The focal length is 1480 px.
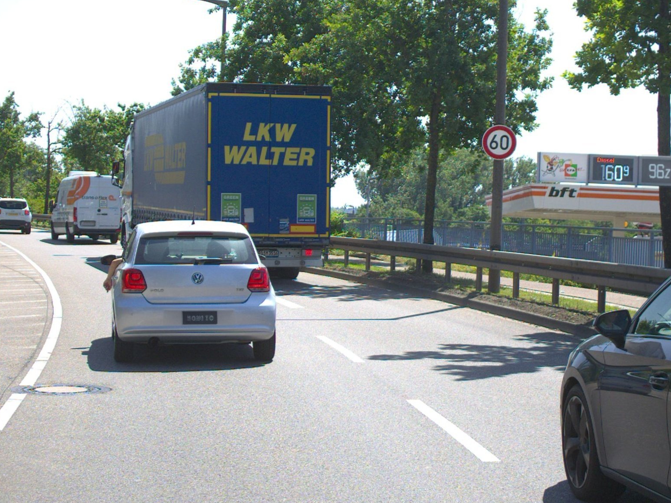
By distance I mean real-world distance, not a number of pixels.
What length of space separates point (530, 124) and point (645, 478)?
18705 mm

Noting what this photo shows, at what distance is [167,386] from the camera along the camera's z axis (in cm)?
1307

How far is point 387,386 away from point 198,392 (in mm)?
1752

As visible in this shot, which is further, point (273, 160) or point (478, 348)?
point (273, 160)

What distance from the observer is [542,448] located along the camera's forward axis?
10004mm

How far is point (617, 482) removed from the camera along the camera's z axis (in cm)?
753

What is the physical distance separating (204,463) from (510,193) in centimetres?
4787

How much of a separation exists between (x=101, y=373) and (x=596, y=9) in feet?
26.1

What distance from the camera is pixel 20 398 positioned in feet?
40.0

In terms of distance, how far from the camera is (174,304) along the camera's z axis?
47.1 ft

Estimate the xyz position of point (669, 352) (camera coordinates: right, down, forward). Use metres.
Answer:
(1.57, 0.47, 6.98)

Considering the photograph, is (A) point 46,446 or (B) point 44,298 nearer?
(A) point 46,446

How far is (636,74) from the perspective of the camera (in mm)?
20238

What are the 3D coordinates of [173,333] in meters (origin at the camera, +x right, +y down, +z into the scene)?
(-1.58, 0.79, 14.34)

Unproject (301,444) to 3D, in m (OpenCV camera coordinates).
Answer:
(-0.23, 1.30, 10.01)

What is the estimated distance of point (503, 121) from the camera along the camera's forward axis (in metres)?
29.8

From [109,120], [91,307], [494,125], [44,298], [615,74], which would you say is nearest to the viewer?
[615,74]

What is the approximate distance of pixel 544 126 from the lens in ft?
103

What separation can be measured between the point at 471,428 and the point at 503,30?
1978 cm

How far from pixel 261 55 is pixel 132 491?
33657mm

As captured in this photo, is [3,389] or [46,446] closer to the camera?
[46,446]

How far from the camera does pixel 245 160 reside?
29235mm

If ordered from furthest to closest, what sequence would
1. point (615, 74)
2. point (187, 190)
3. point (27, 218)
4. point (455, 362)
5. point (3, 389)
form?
point (27, 218) → point (187, 190) → point (615, 74) → point (455, 362) → point (3, 389)
